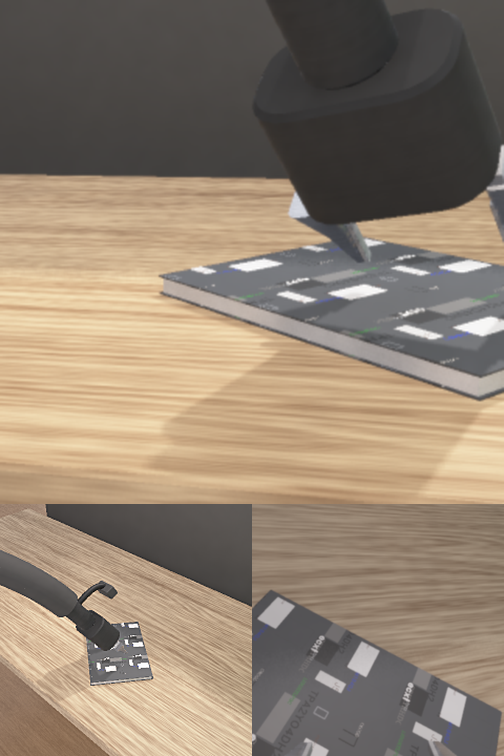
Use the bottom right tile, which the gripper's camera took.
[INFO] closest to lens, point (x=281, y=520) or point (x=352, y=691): Point (x=352, y=691).
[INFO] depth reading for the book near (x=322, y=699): 6.0 inches.
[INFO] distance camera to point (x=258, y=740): 5.3 inches.
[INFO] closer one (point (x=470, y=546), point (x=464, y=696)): Point (x=464, y=696).
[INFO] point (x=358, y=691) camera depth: 6.3 inches.
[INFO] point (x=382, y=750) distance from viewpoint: 5.8 inches.
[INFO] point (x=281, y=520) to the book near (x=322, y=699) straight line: 7.7 inches.
